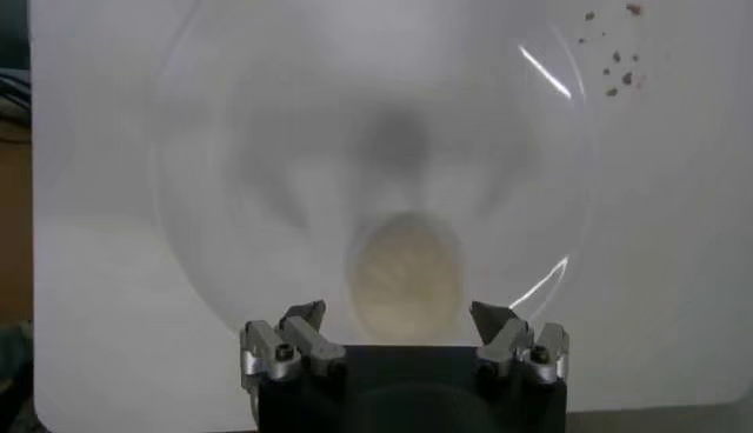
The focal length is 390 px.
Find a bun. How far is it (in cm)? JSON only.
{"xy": [406, 265], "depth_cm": 29.8}
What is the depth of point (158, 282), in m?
0.27
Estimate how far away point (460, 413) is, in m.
0.13
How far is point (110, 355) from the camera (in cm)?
27.3
